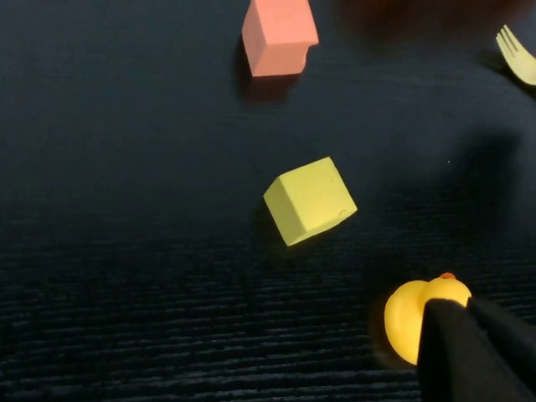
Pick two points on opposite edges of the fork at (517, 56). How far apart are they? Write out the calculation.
Actual size ≈ 1.9 cm
Endpoints: (508, 65), (525, 50)
Size in pixels = √((525 − 508)² + (65 − 50)²) = 23 px
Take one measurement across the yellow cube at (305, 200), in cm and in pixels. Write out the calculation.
Actual size ≈ 4.8 cm
Endpoints: (273, 217), (343, 182)
Size in pixels = √((343 − 273)² + (217 − 182)²) = 78 px
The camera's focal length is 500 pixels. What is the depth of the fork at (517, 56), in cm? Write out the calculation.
Distance = focal length × actual size ÷ size in pixels = 500 × 1.9 ÷ 23 = 41.3 cm
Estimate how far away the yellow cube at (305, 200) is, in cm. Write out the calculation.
Distance = focal length × actual size ÷ size in pixels = 500 × 4.8 ÷ 78 = 30.8 cm
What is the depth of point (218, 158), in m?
0.325
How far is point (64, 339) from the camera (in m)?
0.264
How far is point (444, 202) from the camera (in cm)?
36.1
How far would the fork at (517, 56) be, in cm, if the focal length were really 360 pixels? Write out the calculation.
Distance = focal length × actual size ÷ size in pixels = 360 × 1.9 ÷ 23 = 29.7 cm
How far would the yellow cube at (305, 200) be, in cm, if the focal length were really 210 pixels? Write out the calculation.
Distance = focal length × actual size ÷ size in pixels = 210 × 4.8 ÷ 78 = 12.9 cm
